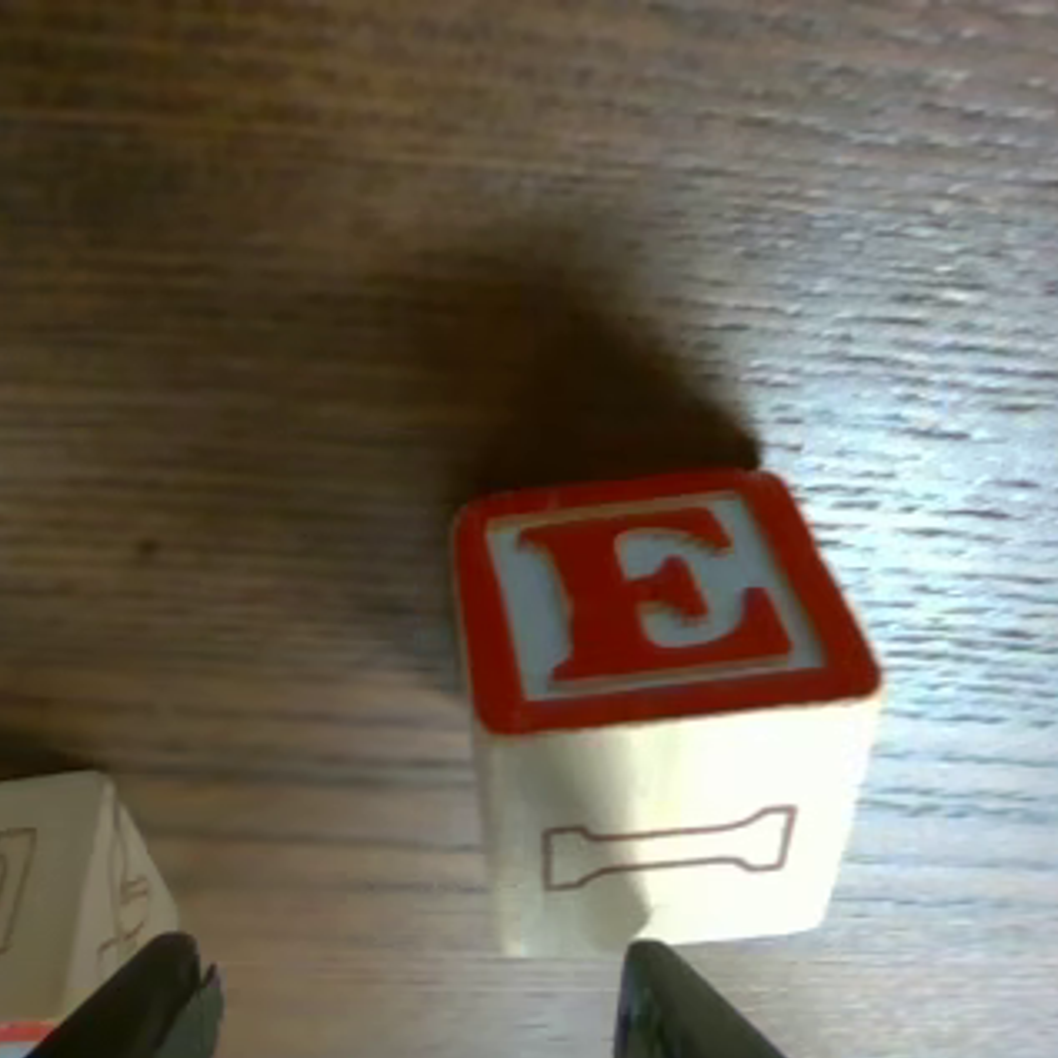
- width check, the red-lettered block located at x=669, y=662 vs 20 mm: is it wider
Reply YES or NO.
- YES
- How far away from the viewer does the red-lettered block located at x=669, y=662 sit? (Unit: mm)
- about 86 mm
